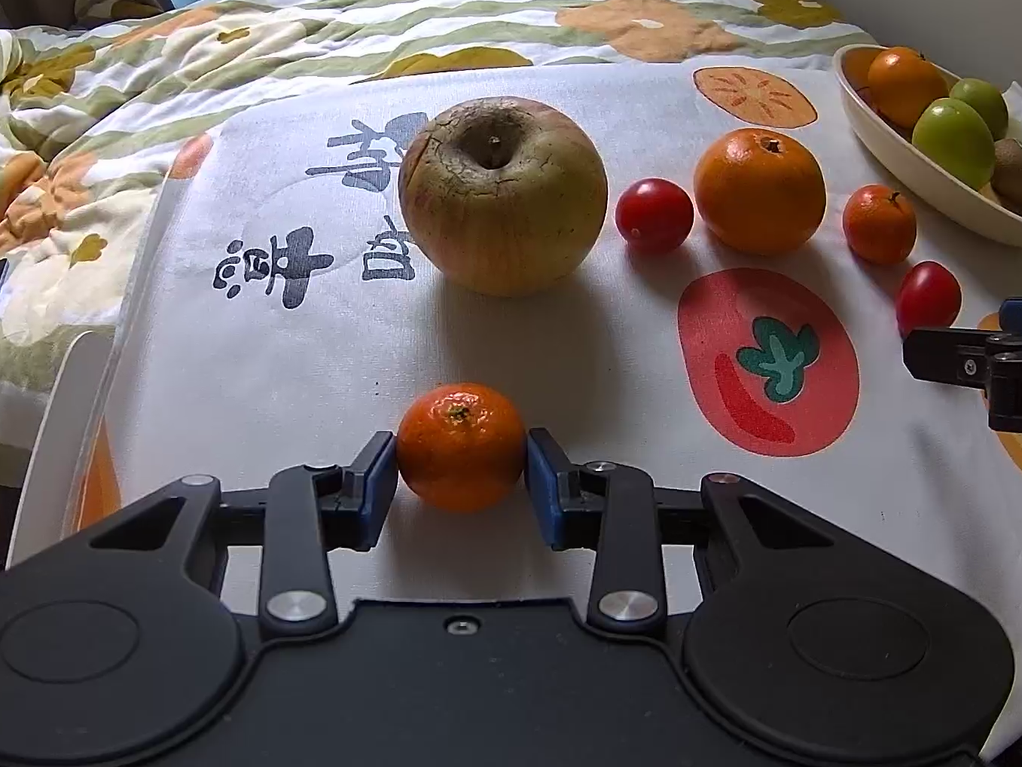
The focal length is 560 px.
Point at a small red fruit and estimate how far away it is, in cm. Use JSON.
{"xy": [654, 210], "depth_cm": 20.7}
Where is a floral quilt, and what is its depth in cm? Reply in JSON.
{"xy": [35, 149], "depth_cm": 71.1}
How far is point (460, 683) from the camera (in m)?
0.05
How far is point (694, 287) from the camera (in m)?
0.21
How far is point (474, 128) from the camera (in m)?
0.18
